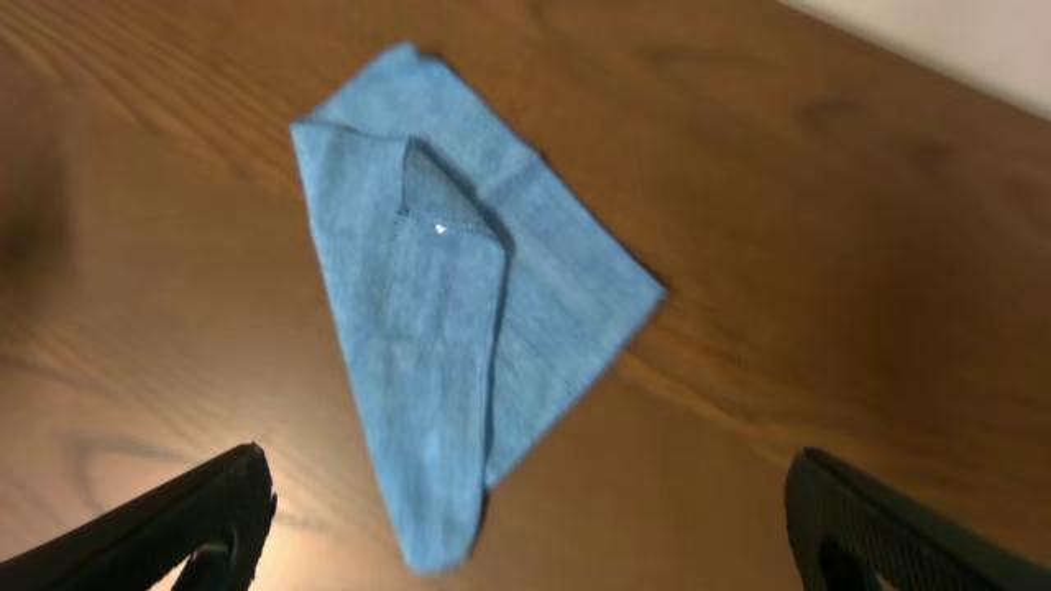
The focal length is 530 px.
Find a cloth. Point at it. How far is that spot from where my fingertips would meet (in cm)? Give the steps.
Where the fingertips would meet: at (519, 489), depth: about 9.5 cm
Cloth: at (495, 297), depth: about 38.2 cm
Forward = object depth - fingertip depth = 38.2 - 9.5 = 28.7 cm
Right of the fingertips: about -1.8 cm
Down from the fingertips: about -3.1 cm
Straight-line distance = sqrt(forward^2 + right^2 + down^2) = sqrt(28.7^2 + (-1.8)^2 + (-3.1)^2) = 28.9 cm
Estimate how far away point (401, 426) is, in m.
0.36
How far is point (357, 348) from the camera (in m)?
0.37
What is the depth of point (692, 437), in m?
0.37
